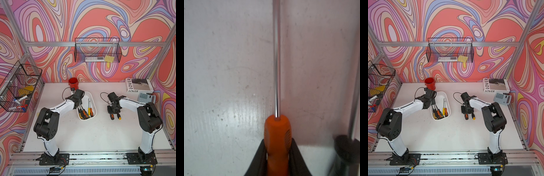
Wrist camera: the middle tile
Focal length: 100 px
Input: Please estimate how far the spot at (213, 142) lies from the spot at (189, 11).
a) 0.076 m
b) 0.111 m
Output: b
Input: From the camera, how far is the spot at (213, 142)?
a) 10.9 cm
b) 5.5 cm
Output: a
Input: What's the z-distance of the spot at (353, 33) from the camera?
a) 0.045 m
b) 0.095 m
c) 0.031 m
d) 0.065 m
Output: d
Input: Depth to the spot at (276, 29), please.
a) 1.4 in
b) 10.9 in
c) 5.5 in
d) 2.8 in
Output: d
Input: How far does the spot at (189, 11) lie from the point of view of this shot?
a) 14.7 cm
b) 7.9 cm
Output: b
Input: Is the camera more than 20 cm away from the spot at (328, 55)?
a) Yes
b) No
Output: b
